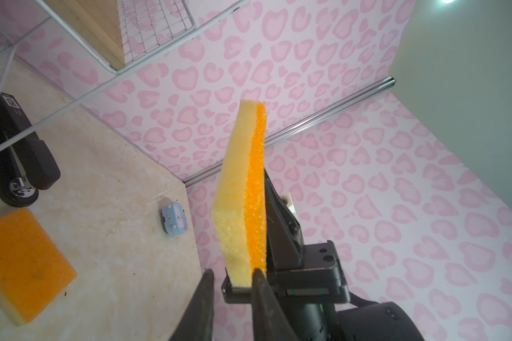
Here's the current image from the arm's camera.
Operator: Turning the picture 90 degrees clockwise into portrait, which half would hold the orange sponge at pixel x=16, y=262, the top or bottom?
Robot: top
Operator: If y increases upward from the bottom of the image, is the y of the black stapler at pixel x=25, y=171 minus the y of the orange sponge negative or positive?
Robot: positive
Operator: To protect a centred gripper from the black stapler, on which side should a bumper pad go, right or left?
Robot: left
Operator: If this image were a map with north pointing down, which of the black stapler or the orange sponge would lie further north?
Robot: the orange sponge
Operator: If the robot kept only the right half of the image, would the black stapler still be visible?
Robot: no
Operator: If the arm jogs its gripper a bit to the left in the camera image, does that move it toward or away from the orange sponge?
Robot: toward
